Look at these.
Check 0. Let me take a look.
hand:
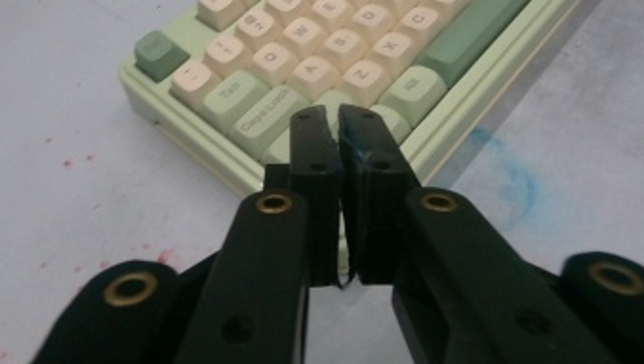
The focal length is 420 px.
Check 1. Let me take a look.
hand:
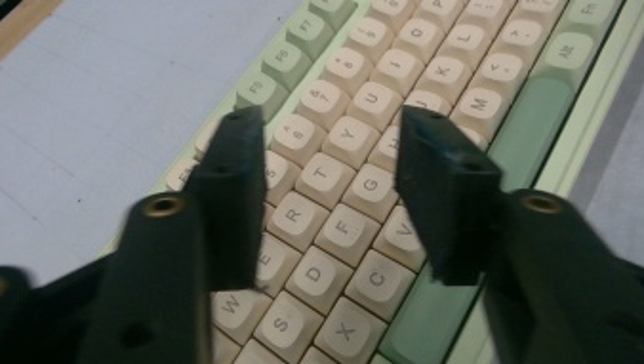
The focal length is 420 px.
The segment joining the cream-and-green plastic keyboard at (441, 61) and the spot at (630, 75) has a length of 8 centimeters.
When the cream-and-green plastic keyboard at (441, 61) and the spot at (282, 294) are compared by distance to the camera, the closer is the spot at (282, 294).
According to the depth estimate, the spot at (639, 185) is 16 centimeters from the camera.
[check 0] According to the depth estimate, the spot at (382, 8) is 18 centimeters from the camera.
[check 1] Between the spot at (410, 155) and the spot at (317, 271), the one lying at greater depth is the spot at (317, 271).
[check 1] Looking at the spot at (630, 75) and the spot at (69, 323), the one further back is the spot at (630, 75).
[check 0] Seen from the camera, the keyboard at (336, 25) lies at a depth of 18 centimeters.
